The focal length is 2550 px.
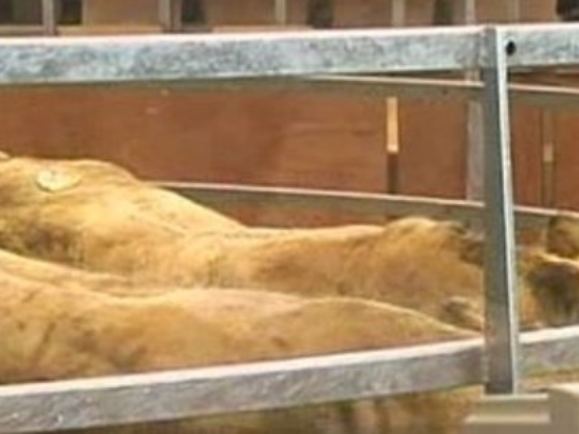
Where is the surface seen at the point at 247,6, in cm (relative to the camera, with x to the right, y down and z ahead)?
(-11, -55, 664)

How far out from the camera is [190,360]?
7.12ft

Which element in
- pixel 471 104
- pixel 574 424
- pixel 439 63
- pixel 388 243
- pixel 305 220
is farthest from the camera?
pixel 305 220

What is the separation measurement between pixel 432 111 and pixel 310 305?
3239mm

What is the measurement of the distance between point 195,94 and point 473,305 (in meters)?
3.06

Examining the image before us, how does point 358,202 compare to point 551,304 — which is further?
point 358,202

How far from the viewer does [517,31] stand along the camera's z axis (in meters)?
1.67

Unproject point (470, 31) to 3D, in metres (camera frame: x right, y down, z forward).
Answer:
(0.12, -0.12, 1.65)

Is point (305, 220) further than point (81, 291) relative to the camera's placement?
Yes

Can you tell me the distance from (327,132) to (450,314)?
2991 mm

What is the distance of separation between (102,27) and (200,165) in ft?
4.45

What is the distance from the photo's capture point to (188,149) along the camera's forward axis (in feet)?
18.1

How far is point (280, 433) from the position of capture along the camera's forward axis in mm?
2104

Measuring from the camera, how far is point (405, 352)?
170cm

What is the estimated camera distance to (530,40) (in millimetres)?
1684

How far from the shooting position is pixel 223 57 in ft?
5.18

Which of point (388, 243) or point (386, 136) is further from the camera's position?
point (386, 136)

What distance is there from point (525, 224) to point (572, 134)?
4.96ft

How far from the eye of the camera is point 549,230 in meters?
2.83

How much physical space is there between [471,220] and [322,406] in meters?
1.39

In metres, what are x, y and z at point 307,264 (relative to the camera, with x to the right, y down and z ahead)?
(0.02, 0.05, 2.78)

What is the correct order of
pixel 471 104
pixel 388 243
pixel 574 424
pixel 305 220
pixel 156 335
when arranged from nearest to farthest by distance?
pixel 574 424
pixel 156 335
pixel 388 243
pixel 471 104
pixel 305 220

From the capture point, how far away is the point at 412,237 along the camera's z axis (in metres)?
2.70
